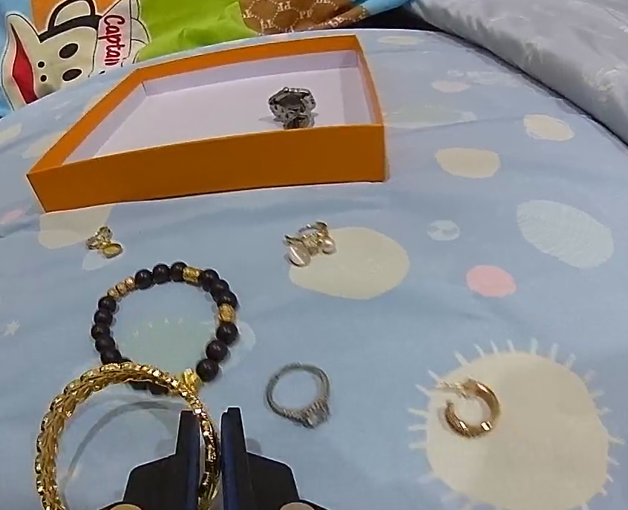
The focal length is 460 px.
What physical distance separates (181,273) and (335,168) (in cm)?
9.5

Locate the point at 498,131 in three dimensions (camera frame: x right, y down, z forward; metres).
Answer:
(0.121, -0.080, 0.272)

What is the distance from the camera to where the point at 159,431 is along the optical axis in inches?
5.30

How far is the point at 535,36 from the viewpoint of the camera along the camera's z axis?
0.340 meters

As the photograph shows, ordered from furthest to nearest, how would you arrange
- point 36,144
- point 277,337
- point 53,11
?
point 53,11 > point 36,144 > point 277,337

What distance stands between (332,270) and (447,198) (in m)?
0.075

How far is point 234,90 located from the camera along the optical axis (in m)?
0.379

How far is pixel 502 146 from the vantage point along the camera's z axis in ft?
0.836

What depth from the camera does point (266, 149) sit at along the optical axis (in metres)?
0.226

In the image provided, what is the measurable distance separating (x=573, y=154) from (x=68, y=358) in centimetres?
29.3

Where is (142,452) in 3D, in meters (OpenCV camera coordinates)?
(-0.053, 0.063, 0.129)

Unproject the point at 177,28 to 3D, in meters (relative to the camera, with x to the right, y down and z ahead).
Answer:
(-0.161, -0.302, 0.532)

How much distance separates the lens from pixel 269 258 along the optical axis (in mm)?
197

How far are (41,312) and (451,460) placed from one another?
0.184 metres

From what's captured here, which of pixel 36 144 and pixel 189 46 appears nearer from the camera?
pixel 36 144

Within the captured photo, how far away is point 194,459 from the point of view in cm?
8.7

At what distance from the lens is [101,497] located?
0.382 feet

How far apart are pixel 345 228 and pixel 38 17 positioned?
1.817 ft

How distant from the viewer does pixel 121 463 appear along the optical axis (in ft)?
0.413

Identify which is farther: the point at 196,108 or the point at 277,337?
the point at 196,108

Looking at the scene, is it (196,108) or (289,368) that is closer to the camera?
(289,368)

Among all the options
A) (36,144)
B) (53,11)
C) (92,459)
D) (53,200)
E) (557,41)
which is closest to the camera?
(92,459)

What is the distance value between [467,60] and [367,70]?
0.512ft
